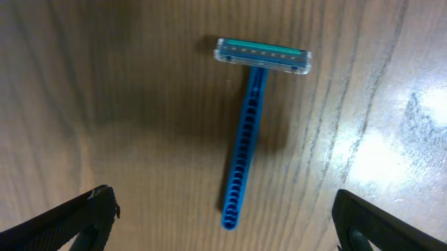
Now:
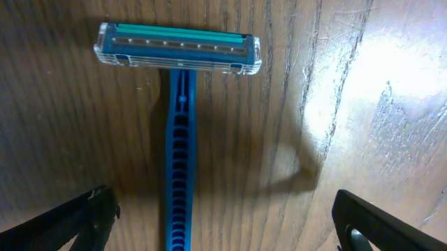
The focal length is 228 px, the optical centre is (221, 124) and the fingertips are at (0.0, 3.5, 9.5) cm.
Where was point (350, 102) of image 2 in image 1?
[380, 106]
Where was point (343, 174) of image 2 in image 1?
[371, 166]
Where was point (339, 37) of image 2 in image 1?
[371, 57]
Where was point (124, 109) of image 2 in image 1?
[216, 93]
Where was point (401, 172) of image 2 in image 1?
[427, 175]
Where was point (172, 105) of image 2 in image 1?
[248, 92]
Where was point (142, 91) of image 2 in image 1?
[229, 83]
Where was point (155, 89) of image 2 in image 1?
[238, 82]
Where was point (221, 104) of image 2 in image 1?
[280, 97]
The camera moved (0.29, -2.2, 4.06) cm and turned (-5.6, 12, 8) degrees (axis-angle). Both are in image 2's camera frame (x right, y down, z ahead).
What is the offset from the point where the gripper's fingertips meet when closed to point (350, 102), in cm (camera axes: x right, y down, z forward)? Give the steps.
In image 1: (380, 106)
Lens distortion: small
With the camera's turn undone = (380, 106) rotated by (5.6, -12, -8) degrees = (314, 70)
Shift in x = 314 - 350 = -36 px
Pixels from centre = 314 - 221 = 93 px
Depth = (focal length * move right - pixels from centre * move ahead) / shift = (228 * 0.29 - 93 * 4.06) / (-36) = (66.12 - 377.58) / (-36) = -311.46 / (-36) = 8.7 cm
Right of the camera = (x - centre x) * depth / focal length = (350 - 221) * 8.7 / 228 = 4.9 cm
Down from the camera = (y - centre y) * depth / focal length = (102 - 124) * 8.7 / 228 = -0.8 cm
Offset = (right, down, depth) - fingertips = (4.9, -0.8, 8.7) - (0.0, 3.5, 9.5) = (4.9, -4.3, -0.8) cm
Would the fingertips close on that exact spot? no
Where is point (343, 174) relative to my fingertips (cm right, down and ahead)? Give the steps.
In image 1: (371, 166)
Lens distortion: small
With the camera's turn undone = (371, 166) rotated by (5.6, -12, -8) degrees = (312, 124)
Shift in y = 124 - 174 = -50 px
Pixels from centre = 124 - 124 = 0 px
Depth = (focal length * move down - pixels from centre * move ahead) / shift = (228 * (-2.2) - 0 * 4.06) / (-50) = (-501.6 - 0) / (-50) = -501.6 / (-50) = 10.0 cm
Right of the camera = (x - centre x) * depth / focal length = (343 - 221) * 10.0 / 228 = 5.4 cm
Down from the camera = (y - centre y) * depth / focal length = (174 - 124) * 10.0 / 228 = 2.2 cm
Offset = (right, down, depth) - fingertips = (5.4, 2.2, 10.0) - (0.0, 3.5, 9.5) = (5.4, -1.3, 0.5) cm
Would the fingertips close on that exact spot? no
